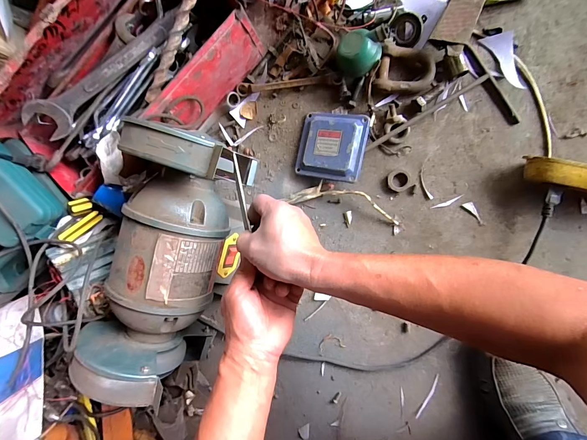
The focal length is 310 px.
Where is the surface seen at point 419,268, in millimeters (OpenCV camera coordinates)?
(116, 45, 285)

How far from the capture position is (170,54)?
46.5 cm

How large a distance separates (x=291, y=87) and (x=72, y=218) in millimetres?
413

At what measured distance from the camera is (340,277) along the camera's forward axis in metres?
0.300

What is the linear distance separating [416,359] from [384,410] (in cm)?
10.6

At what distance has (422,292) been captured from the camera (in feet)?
0.912

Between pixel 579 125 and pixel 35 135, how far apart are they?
864 mm

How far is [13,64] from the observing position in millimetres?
363

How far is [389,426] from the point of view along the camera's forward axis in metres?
0.518

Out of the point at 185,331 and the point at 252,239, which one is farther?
the point at 185,331

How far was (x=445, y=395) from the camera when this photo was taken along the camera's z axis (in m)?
0.501

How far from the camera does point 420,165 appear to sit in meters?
0.505

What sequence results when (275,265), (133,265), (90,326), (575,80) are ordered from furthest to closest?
1. (575,80)
2. (90,326)
3. (133,265)
4. (275,265)

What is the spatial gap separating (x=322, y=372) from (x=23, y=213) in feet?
1.706

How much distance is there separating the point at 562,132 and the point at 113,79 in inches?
27.47

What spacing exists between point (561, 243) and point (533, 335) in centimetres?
32.4

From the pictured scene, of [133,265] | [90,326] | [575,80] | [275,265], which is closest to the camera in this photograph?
[275,265]

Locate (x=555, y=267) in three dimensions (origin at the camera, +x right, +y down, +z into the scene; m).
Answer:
(0.398, 0.072, 0.468)

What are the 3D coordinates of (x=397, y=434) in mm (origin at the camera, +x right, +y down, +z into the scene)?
(174, 360, 515)

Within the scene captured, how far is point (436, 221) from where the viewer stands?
1.655 ft

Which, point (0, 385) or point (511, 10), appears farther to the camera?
point (511, 10)

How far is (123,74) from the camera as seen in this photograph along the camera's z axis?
48.0 cm

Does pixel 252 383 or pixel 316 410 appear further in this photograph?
pixel 316 410
